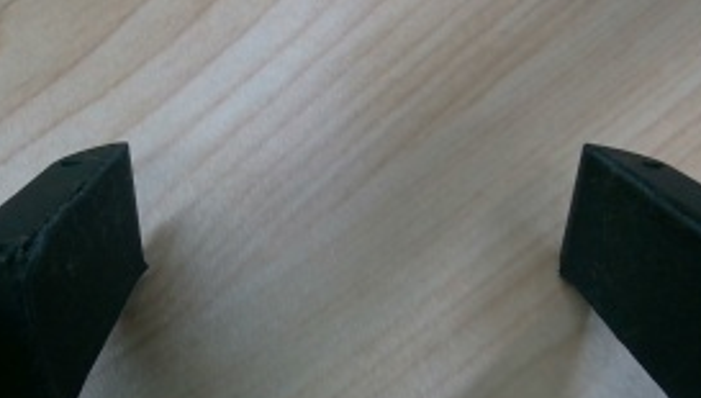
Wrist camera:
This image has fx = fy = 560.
### Next: the point at (114, 160) or the point at (6, 24), which is closer to the camera?
point at (114, 160)

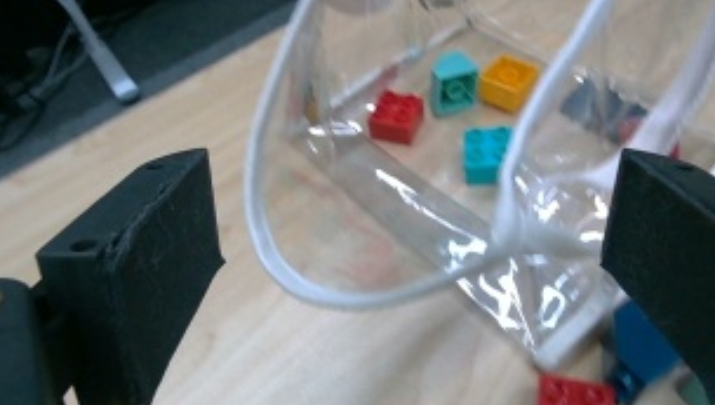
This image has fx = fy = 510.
### Next: the point at (339, 140) or the point at (459, 196), which is closer to the camera?
point at (459, 196)

